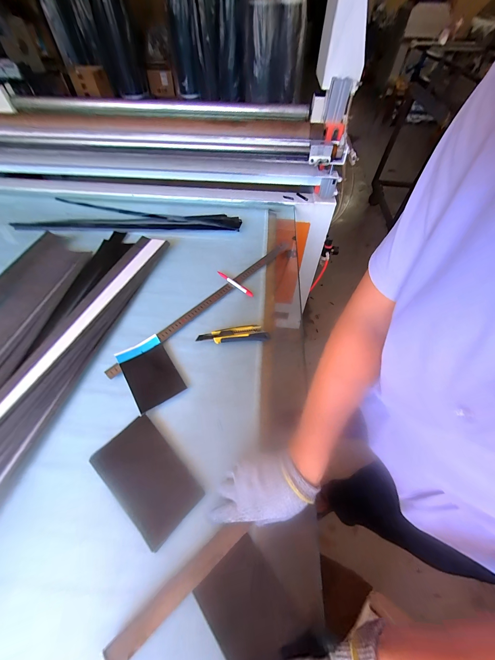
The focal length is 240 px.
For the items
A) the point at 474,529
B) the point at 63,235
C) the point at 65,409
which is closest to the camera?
the point at 474,529

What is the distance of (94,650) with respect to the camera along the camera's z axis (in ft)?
1.000

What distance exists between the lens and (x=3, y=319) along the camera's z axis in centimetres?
58.9

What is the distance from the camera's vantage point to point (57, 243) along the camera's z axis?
2.473ft

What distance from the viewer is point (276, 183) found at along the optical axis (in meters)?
0.954

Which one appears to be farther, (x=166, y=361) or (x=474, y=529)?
(x=166, y=361)

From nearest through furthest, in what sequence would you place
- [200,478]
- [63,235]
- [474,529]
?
[474,529] < [200,478] < [63,235]

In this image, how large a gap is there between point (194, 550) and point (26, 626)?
230 millimetres

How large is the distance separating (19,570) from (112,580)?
13.9cm

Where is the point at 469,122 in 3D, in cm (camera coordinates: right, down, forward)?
(16.3, -15.3, 18.0)

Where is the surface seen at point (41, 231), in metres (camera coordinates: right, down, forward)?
(-0.717, -0.342, 0.853)

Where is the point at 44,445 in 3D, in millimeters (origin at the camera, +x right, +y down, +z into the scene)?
(-361, 205, 435)

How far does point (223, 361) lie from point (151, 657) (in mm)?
416

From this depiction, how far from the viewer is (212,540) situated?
1.162 ft

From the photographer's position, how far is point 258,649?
30.3 centimetres

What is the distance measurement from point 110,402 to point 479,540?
0.599 meters

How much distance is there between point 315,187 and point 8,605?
4.259 ft

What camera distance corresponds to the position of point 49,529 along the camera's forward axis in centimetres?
37.7

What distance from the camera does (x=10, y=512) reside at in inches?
15.15

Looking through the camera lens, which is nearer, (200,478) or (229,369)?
(200,478)

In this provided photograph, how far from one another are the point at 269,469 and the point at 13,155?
57.22 inches

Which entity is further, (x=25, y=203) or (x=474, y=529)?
(x=25, y=203)

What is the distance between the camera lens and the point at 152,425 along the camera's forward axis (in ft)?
1.475
